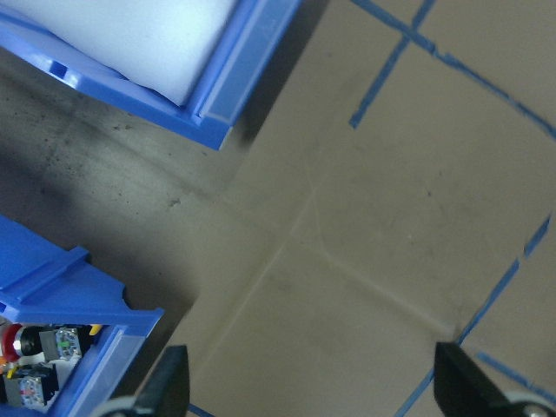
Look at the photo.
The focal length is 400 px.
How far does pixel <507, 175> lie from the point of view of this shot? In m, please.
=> around 0.395 metres
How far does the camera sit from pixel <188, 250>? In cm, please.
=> around 41.5 centimetres
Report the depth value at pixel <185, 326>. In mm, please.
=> around 433 millimetres
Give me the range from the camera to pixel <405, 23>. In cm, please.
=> around 36.7 centimetres
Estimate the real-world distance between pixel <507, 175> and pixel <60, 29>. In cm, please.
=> around 43.4 centimetres
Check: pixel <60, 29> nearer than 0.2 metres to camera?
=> no
